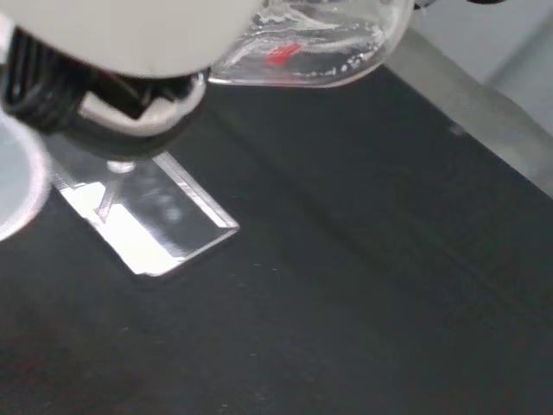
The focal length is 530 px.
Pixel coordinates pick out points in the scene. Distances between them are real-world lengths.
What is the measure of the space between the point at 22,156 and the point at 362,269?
0.297 m

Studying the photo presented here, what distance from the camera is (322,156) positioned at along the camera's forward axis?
589 mm

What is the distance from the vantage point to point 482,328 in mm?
504

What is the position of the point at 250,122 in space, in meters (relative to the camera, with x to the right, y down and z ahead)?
(-0.031, -0.093, 0.571)

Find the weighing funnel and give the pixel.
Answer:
[311,43]

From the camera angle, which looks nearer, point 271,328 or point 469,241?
point 271,328

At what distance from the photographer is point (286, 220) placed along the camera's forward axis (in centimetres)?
48.7

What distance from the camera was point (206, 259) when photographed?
0.410 metres

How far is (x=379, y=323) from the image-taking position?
446 mm

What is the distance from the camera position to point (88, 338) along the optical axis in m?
0.325

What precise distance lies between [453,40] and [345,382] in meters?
0.768

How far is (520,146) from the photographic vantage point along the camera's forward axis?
0.946 m

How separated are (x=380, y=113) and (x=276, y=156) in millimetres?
242

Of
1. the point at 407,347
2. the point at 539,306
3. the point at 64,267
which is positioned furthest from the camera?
the point at 539,306

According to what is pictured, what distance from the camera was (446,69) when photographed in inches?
38.15

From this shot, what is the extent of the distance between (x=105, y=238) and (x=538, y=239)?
54.5cm

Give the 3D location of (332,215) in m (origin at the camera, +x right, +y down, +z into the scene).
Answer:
(0.053, 0.007, 0.522)

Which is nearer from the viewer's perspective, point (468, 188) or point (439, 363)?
point (439, 363)
